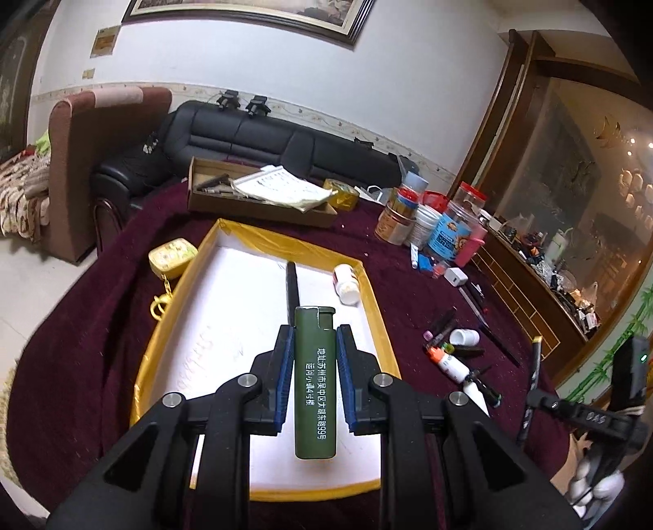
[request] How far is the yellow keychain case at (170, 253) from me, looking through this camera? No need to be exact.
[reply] About 28 centimetres.
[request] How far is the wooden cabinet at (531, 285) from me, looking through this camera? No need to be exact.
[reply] About 86 centimetres.
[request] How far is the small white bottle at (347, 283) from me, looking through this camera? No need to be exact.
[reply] About 35 centimetres.
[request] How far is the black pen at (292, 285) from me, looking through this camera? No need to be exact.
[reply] About 33 centimetres.
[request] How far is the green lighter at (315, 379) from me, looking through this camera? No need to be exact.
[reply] About 11 centimetres.
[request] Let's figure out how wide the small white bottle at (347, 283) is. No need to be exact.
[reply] About 4 centimetres.
